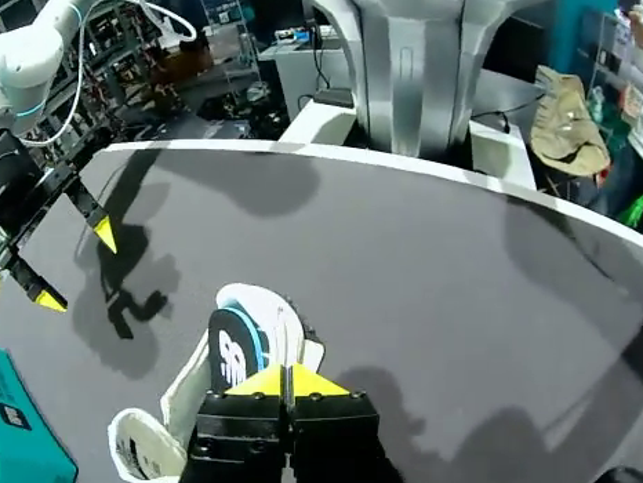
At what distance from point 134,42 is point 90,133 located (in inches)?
34.48

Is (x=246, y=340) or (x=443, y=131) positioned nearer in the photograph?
(x=246, y=340)

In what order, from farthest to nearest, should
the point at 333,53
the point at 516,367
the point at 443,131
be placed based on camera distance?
the point at 333,53, the point at 443,131, the point at 516,367

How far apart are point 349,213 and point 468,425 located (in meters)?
0.300

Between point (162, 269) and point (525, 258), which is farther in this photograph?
point (162, 269)

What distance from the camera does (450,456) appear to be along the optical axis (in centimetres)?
20.4

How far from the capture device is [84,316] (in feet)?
1.129

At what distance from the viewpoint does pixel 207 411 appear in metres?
0.070

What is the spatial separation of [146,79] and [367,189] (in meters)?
2.780

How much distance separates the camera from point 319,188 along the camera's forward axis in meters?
0.432

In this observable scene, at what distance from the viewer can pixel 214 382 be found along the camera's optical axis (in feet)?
0.723

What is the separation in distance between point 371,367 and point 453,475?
0.483ft

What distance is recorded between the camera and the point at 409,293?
1.033ft

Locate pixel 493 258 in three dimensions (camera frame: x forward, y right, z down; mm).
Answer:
(326, 219, 19)

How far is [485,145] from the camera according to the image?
0.797 m

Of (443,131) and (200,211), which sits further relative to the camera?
(443,131)

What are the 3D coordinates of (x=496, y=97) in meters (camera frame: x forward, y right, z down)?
(0.814, 0.628, -0.519)

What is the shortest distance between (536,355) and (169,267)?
491 millimetres

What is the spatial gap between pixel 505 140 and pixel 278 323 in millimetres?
982

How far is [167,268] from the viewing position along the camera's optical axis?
379 millimetres

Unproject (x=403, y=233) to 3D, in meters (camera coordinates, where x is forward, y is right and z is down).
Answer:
(0.364, 0.105, -0.010)

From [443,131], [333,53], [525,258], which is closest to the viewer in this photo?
[525,258]

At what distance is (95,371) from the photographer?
28.8cm
